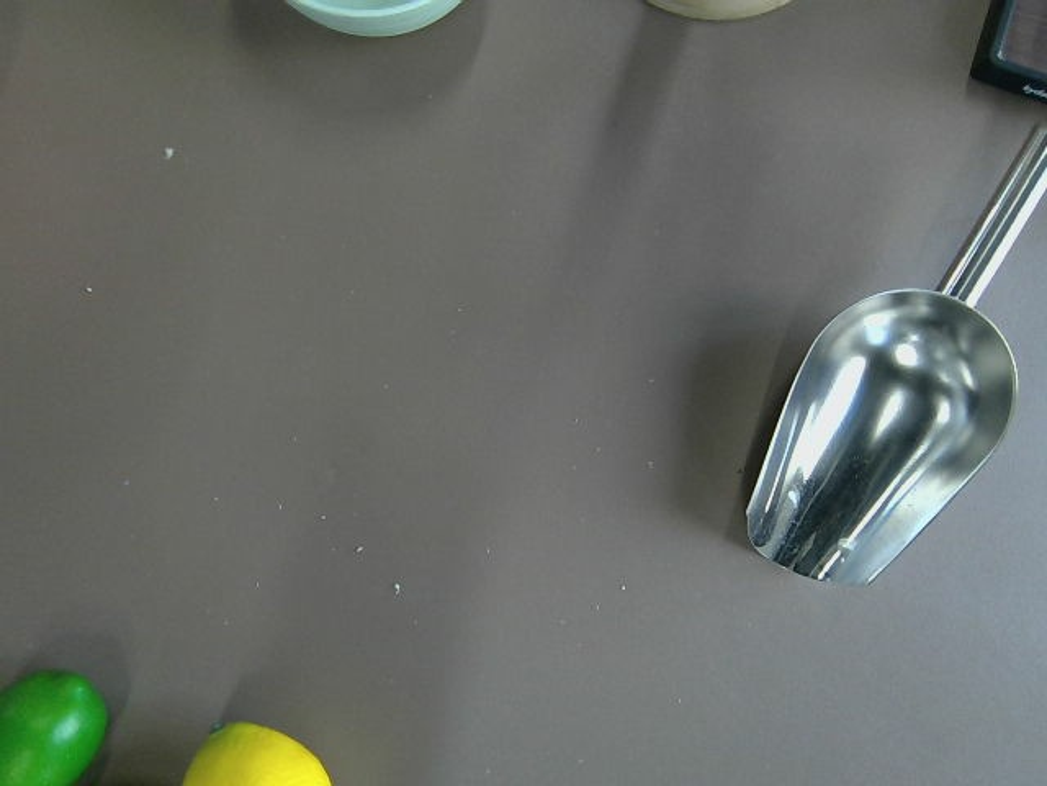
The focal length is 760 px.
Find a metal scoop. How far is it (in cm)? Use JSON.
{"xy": [900, 402], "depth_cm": 37.1}
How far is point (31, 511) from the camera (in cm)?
38.5
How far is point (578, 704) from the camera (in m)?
0.379
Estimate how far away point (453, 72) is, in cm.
40.3
